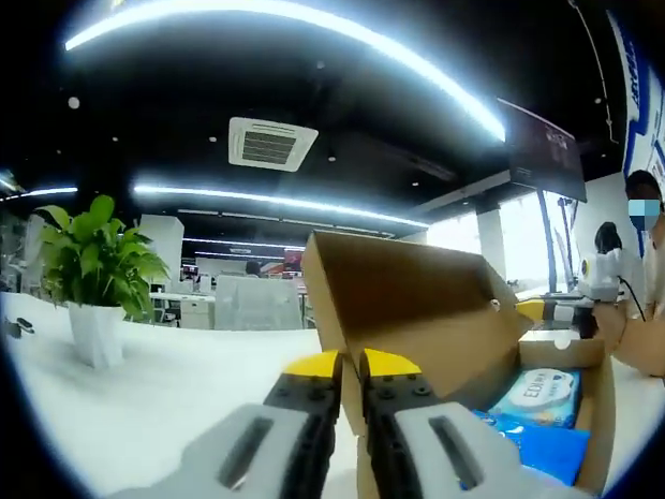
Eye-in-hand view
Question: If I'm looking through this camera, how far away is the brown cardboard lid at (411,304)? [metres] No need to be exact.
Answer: 0.21 metres

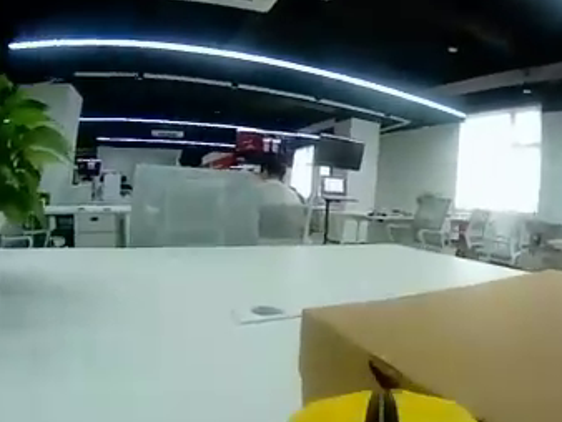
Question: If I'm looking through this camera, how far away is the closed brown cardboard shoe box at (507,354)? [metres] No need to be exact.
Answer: 0.12 metres

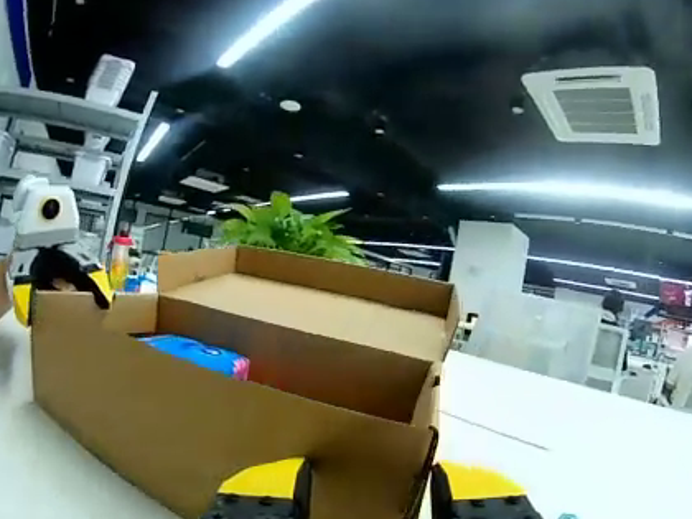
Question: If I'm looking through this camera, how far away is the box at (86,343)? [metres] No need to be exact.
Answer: 0.15 metres

